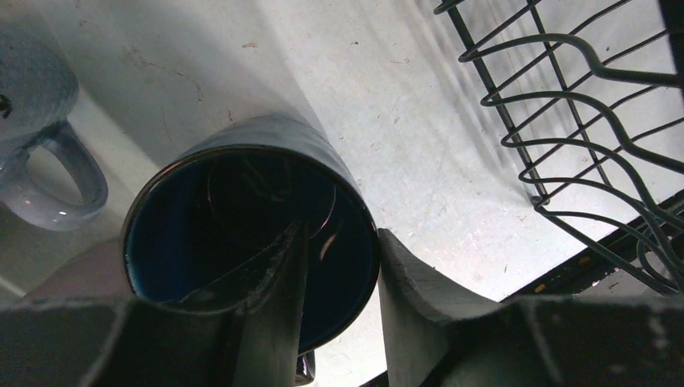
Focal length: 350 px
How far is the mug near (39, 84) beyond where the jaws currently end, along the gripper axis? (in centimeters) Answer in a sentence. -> In the gripper's forward direction, the gap from the tips to the mug near (39, 84) measures 3.4 centimeters.
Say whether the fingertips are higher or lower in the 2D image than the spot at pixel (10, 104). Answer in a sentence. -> The fingertips are lower in the 2D image.
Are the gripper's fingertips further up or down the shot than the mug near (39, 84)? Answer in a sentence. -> The gripper's fingertips are further down in the shot.
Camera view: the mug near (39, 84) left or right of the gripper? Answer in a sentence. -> For alignment with the mug near (39, 84), the direction of travel is left.
